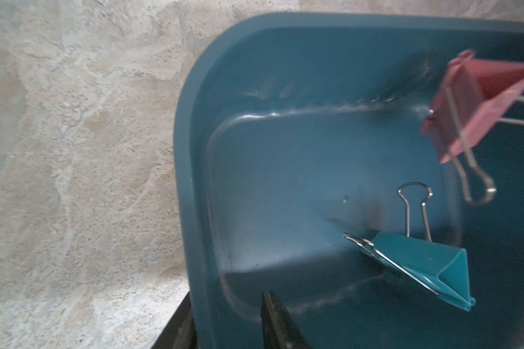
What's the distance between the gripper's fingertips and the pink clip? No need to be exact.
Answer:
16 centimeters
